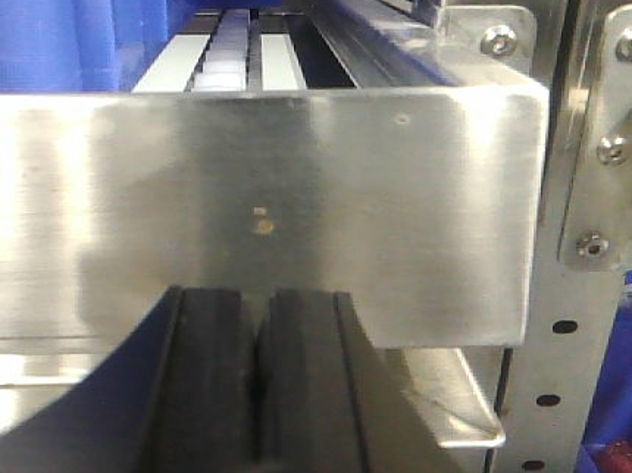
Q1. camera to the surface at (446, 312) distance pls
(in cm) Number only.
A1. 19.3

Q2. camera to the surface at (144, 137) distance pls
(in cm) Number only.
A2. 16.1

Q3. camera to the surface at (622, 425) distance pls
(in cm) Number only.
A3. 89.9

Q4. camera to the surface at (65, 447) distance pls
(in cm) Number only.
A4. 6.8

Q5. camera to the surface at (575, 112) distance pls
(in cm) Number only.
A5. 31.9

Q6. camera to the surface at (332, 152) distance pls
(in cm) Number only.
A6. 16.9

